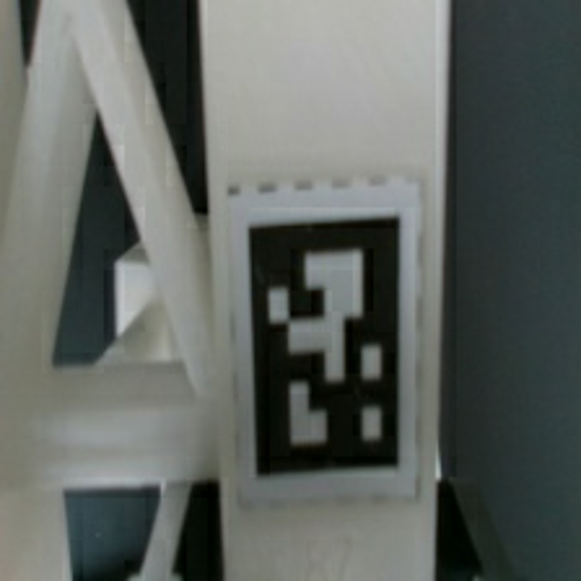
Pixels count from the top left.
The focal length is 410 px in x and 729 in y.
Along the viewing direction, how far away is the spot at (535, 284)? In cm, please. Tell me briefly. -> 22.1 centimetres or so.
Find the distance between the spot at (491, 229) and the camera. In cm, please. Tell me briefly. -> Estimated at 21.7 centimetres.
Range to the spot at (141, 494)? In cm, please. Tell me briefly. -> Depth: 25.0 centimetres.
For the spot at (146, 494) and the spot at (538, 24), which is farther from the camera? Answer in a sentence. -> The spot at (146, 494) is the farther one.
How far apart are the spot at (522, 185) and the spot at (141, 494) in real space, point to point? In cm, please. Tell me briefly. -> 23.7 centimetres
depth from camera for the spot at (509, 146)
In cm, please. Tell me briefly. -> 21.1 centimetres.
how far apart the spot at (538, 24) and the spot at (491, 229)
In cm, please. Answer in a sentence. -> It's about 6.0 centimetres.
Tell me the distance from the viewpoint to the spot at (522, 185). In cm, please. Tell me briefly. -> Close to 21.4 centimetres.
